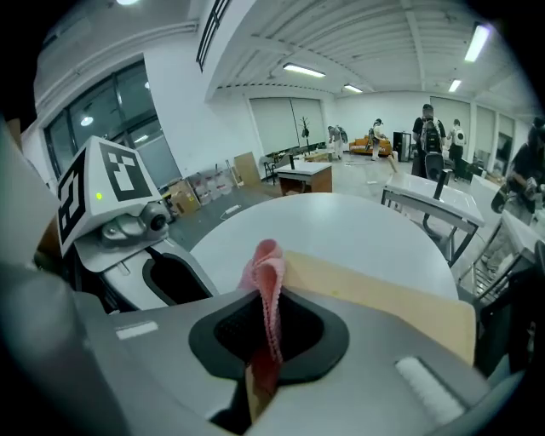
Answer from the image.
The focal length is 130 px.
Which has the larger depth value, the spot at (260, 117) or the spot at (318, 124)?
spot at (318, 124)
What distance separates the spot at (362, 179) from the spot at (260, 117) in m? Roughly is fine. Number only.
3.5
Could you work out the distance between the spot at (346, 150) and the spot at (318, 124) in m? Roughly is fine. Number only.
1.8
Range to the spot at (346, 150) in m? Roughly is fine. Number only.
5.2
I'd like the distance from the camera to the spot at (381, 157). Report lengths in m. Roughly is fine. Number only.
4.0
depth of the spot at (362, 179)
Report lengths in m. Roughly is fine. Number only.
2.7
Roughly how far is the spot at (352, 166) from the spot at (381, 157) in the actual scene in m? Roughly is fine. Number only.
2.1
